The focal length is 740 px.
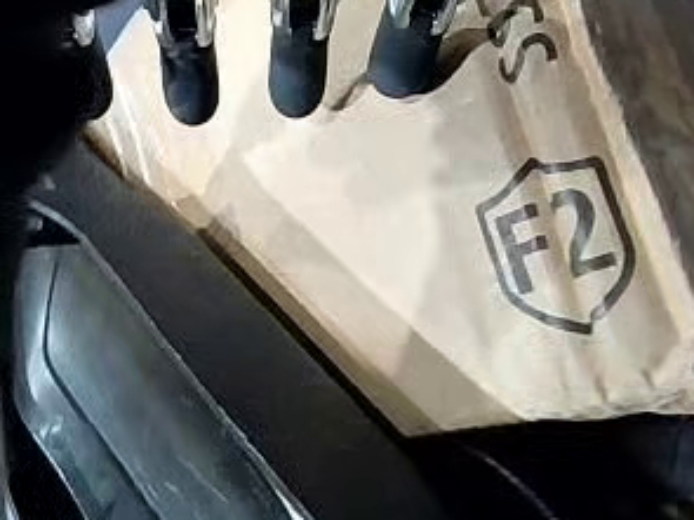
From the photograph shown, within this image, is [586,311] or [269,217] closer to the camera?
[586,311]

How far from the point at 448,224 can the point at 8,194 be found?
16.0 cm

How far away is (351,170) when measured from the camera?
9.49 inches

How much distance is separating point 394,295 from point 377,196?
0.103 ft

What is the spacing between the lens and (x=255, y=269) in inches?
10.90

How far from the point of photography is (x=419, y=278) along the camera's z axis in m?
0.228

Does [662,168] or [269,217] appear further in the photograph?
[269,217]

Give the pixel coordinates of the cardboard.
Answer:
[608,175]

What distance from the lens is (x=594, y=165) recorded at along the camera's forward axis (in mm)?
192

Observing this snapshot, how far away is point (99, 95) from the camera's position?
0.152m

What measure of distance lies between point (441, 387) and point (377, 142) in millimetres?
77

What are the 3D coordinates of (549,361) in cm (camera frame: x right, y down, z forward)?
(5.3, 2.6, 20.4)

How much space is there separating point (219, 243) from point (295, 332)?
52mm

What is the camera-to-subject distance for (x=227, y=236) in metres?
0.286

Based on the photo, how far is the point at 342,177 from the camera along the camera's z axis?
0.244m

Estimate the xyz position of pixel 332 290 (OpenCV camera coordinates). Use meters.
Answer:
(-0.005, 0.010, 0.253)

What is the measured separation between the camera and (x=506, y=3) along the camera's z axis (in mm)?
203
